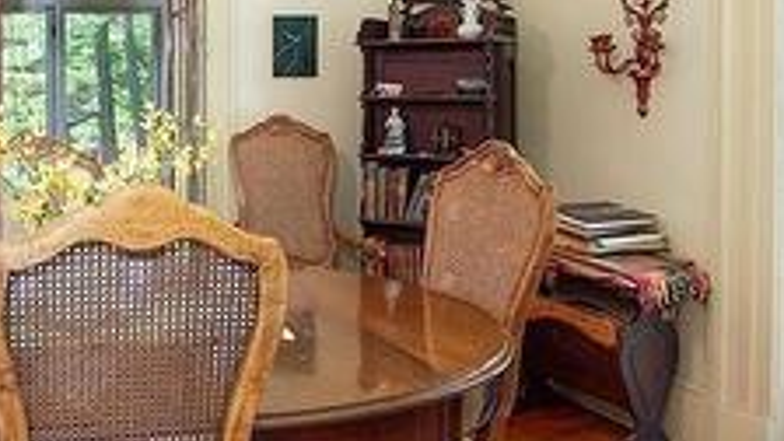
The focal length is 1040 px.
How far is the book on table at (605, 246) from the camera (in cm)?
348.2
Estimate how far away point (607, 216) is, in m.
3.527
